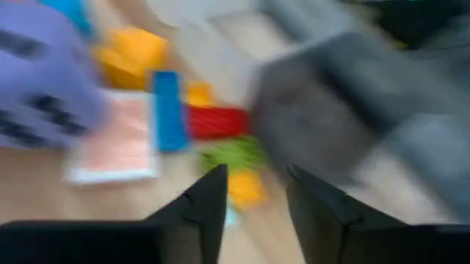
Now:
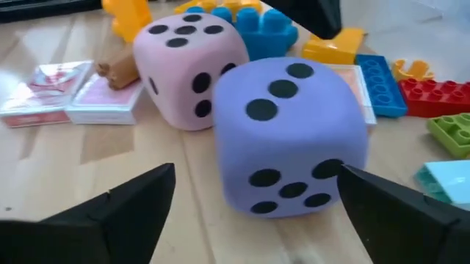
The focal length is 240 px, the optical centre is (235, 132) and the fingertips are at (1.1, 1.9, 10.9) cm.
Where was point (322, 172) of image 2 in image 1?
out of view
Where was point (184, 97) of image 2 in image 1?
out of view
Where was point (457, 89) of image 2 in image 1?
[223, 117]
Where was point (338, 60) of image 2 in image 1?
[132, 83]
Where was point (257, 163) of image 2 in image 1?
out of view
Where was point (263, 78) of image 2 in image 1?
out of view
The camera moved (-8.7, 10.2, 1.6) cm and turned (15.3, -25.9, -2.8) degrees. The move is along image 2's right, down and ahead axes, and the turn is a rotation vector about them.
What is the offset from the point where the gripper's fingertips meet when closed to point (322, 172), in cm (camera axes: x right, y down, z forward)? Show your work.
In image 1: out of view, so can't triangulate
Estimated depth ≈ 12.5 cm
Right of the camera = (x - centre x) * depth / focal length = (322 - 235) * 12.5 / 240 = 4.5 cm
Down from the camera = (y - centre y) * depth / focal length = (172 - 132) * 12.5 / 240 = 2.1 cm
From the fingertips = (right, down, depth) - fingertips = (4.5, 2.1, 12.5) - (1.1, 1.9, 10.9) = (3.4, 0.2, 1.6) cm
Would the fingertips close on that exact spot? maybe
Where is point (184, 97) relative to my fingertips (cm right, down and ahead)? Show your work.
In image 1: out of view, so can't triangulate
Estimated depth ≈ 19.0 cm
Right of the camera = (x - centre x) * depth / focal length = (184 - 235) * 19.0 / 240 = -4.0 cm
Down from the camera = (y - centre y) * depth / focal length = (97 - 132) * 19.0 / 240 = -2.8 cm
From the fingertips = (right, down, depth) - fingertips = (-4.0, -2.8, 19.0) - (1.1, 1.9, 10.9) = (-5.1, -4.7, 8.1) cm
Would the fingertips close on that exact spot? no
